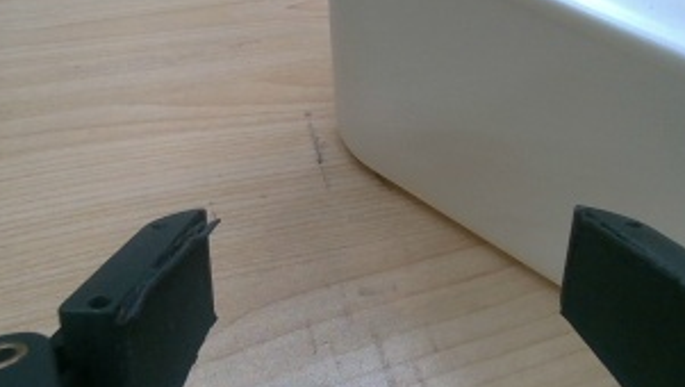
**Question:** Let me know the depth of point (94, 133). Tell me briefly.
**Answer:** Estimated at 19.6 centimetres.

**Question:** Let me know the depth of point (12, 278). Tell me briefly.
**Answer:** Estimated at 15.5 centimetres.

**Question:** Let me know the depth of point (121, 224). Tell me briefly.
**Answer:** Estimated at 16.9 centimetres.

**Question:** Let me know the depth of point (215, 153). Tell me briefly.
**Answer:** Estimated at 19.2 centimetres.

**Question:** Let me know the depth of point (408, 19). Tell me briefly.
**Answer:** Estimated at 12.2 centimetres.

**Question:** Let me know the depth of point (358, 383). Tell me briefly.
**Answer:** Estimated at 14.0 centimetres.

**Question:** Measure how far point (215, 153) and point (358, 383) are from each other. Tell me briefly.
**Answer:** Roughly 10.3 centimetres.

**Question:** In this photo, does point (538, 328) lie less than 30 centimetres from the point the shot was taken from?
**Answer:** yes

